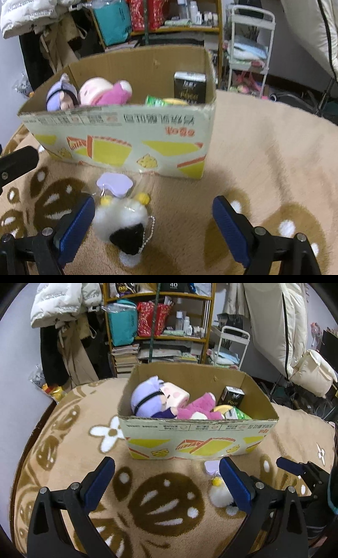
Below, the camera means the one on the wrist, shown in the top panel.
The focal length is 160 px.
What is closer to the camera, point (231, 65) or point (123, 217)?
point (123, 217)

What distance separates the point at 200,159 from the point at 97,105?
0.106 metres

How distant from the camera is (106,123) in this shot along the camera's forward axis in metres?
0.136

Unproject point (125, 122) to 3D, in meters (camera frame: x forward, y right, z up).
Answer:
(0.132, -0.036, 0.013)

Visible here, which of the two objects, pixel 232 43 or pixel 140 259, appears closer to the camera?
pixel 140 259

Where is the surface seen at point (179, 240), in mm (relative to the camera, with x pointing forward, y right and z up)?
(149, 13, -109)

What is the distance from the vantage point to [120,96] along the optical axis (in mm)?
189

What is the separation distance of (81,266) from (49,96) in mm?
233

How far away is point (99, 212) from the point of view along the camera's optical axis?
5.65 inches

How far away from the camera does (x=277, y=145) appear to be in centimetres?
21.4

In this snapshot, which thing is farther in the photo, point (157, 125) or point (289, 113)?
point (289, 113)

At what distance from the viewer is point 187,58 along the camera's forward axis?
21.6cm

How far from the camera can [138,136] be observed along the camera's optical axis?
5.70 inches

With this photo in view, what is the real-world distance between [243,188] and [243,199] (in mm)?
14

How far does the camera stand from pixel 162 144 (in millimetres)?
148

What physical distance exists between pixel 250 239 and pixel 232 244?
0.040 feet

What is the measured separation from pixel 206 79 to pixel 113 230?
21.3 centimetres

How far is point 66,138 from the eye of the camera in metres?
0.168

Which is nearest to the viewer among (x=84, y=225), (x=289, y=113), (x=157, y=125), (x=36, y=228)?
(x=84, y=225)

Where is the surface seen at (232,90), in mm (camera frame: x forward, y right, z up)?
(843, 354, 262)

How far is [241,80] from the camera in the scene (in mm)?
876

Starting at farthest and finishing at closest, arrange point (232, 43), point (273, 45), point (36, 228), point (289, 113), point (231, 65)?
point (273, 45)
point (231, 65)
point (232, 43)
point (289, 113)
point (36, 228)

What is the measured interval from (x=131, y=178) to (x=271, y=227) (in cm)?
18.7
